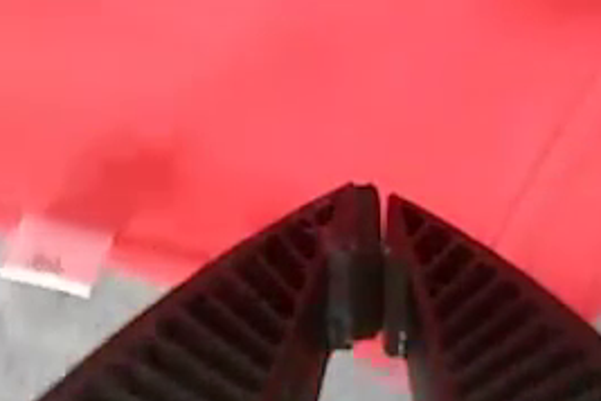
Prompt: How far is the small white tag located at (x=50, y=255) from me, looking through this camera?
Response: 194 millimetres

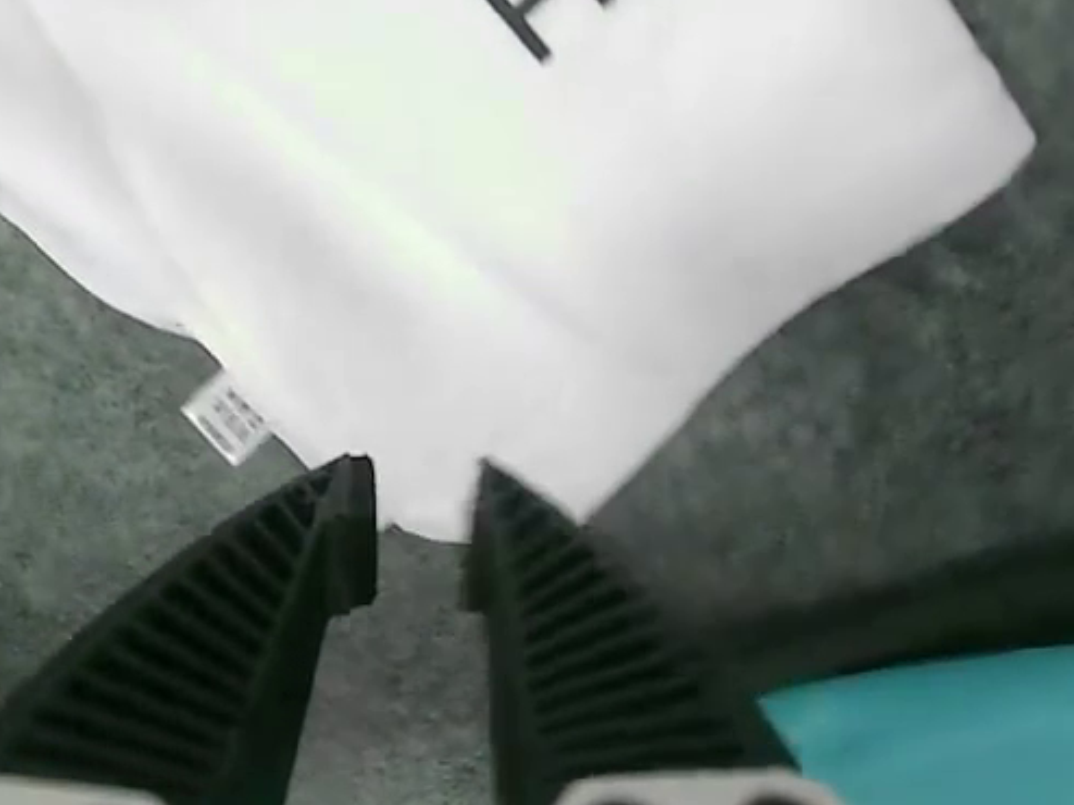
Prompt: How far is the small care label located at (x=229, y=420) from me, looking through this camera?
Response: 214 millimetres

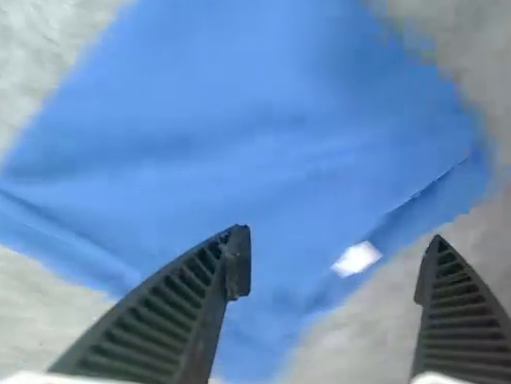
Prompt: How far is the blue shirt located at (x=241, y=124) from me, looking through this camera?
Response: 209 millimetres

